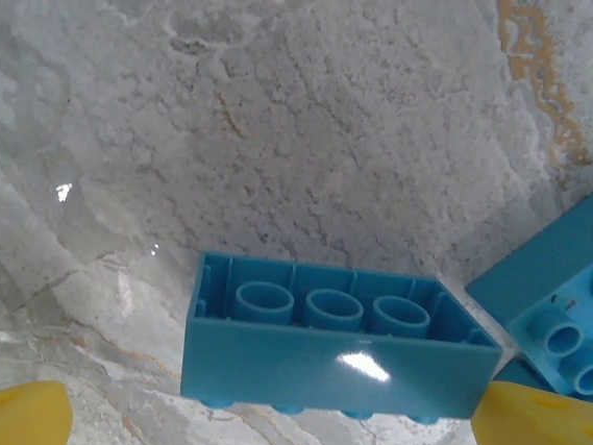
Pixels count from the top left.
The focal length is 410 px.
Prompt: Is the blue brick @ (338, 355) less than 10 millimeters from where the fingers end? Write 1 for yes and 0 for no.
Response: 0

